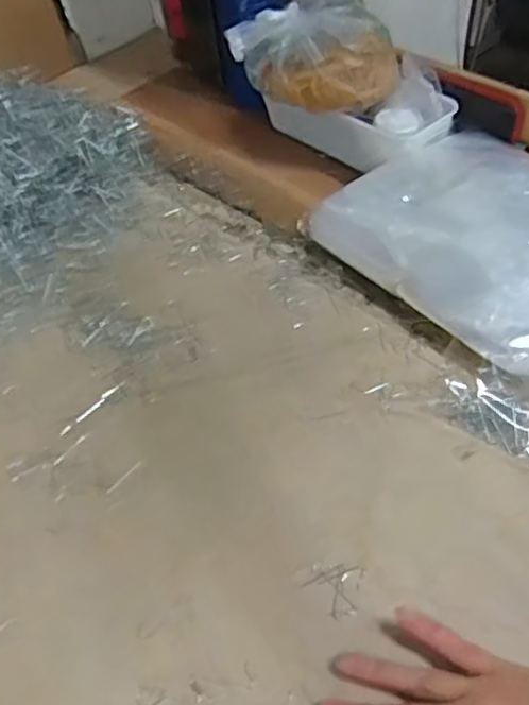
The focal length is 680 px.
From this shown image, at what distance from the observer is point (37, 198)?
63.7cm

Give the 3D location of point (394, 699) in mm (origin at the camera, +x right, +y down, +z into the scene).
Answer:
(71, 188, 347)

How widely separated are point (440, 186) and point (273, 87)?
0.20m

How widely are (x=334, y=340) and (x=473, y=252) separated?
0.13 metres

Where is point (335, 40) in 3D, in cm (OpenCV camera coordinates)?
(6.6, -27.3, 62.1)

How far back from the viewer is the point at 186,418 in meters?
0.50

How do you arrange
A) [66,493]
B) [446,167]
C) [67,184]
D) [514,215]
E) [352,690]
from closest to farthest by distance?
[352,690]
[66,493]
[514,215]
[446,167]
[67,184]

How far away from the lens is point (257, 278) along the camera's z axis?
0.61m

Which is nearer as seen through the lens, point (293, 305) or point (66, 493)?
point (66, 493)

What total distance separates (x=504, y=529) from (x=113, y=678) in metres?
0.26

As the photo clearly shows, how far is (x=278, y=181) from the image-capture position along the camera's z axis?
0.70 metres

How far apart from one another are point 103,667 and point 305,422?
20.8cm

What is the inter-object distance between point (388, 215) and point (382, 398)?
16.9cm

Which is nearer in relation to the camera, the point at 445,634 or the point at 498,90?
the point at 445,634

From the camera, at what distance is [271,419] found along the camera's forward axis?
0.50 metres

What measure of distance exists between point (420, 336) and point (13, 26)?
0.57 metres

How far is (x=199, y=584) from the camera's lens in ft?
1.37

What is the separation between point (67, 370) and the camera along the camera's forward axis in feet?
1.80

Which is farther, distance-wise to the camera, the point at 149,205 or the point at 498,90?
the point at 149,205

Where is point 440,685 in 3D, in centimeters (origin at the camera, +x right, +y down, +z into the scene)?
(9.5, 18.0, 34.3)

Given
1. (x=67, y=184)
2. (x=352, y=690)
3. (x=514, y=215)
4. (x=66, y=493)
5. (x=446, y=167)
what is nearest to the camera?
(x=352, y=690)

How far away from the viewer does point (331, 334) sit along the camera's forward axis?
1.825 feet

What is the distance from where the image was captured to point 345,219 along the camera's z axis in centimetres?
59.6
